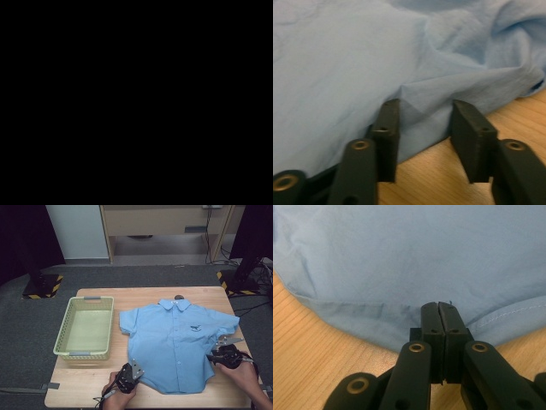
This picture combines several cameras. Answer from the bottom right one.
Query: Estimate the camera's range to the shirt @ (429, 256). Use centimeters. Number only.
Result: 13.8
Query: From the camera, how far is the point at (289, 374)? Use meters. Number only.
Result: 0.121
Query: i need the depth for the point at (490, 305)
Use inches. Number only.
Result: 4.3
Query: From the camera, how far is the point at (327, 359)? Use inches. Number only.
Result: 4.7
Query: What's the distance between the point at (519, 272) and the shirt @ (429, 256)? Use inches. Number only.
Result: 2.5
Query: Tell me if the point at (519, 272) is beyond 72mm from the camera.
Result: yes
